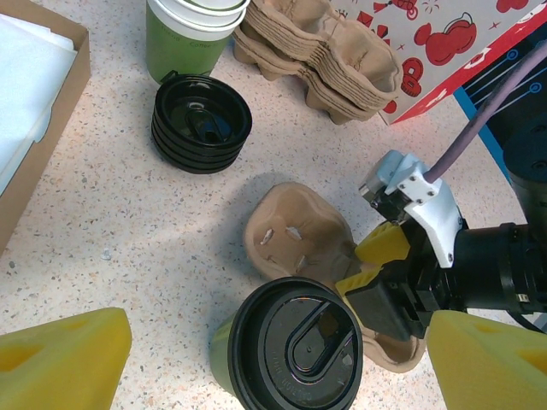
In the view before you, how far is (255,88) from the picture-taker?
0.42 metres

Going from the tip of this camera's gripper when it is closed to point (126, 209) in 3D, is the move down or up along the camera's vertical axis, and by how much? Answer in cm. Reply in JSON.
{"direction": "up", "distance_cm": 3.0}

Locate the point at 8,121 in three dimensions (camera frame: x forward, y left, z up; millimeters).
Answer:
(256, 207, 65)

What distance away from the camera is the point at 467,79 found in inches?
18.97

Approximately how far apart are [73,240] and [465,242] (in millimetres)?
299

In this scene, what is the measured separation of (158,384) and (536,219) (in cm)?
27.4

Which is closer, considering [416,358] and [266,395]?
[266,395]

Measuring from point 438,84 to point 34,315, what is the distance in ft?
1.62

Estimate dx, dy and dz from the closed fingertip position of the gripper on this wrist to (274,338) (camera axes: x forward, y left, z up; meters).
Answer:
(0.092, 0.001, -0.041)

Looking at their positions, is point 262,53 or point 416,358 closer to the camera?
point 416,358

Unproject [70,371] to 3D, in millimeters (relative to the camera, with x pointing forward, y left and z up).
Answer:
(69, 43, -35)

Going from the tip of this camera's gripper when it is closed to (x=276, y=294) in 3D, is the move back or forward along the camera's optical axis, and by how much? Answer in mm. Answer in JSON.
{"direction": "forward", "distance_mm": 109}

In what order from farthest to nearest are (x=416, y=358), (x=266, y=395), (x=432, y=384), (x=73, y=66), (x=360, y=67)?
(x=360, y=67), (x=432, y=384), (x=416, y=358), (x=73, y=66), (x=266, y=395)

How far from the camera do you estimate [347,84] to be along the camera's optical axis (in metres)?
0.38

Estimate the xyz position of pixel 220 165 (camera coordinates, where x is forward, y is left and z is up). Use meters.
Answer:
(0.318, 0.050, 0.037)

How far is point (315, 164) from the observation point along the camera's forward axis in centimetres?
41.4

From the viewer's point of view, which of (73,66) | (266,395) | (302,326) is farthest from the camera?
(73,66)

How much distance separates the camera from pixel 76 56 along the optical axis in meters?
0.27

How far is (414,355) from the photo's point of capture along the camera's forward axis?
0.31 metres

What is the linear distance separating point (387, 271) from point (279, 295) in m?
0.10

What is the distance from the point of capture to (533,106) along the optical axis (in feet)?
1.94

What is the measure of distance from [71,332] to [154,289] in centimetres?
21.7

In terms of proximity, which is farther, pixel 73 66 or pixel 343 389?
pixel 73 66

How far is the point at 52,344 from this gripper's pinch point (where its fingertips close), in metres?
0.05

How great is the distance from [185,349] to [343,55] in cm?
38.3

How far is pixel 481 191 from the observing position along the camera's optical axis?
54.5 centimetres

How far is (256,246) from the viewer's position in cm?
32.8
